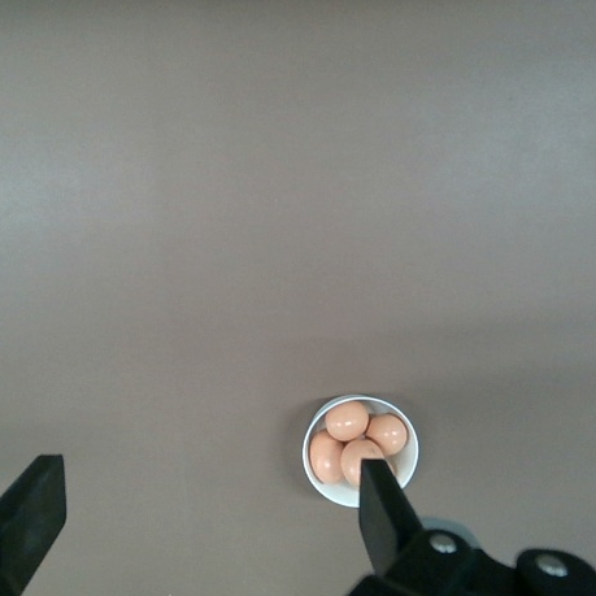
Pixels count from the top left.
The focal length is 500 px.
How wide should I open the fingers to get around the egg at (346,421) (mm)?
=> ~44 millimeters
